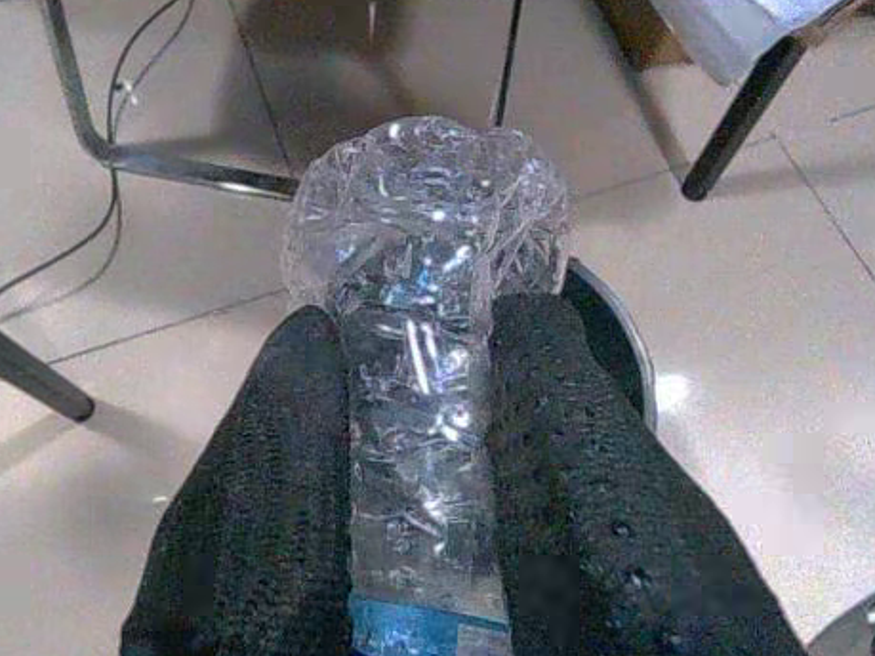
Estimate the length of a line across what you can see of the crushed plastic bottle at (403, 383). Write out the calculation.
Actual size ≈ 7.3 cm
Edges: (360, 646), (447, 120)
Apparent size = √((447 − 360)² + (646 − 120)²) = 533 px
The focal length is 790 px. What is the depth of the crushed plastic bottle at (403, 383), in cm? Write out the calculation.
Depth = focal length × actual size ÷ apparent size = 790 × 7.3 ÷ 533 = 10.8 cm
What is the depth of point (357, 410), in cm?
9.7
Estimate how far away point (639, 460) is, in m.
0.066
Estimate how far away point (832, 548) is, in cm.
71.4
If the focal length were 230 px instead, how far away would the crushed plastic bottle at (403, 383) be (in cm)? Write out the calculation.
Depth = focal length × actual size ÷ apparent size = 230 × 7.3 ÷ 533 = 3.2 cm
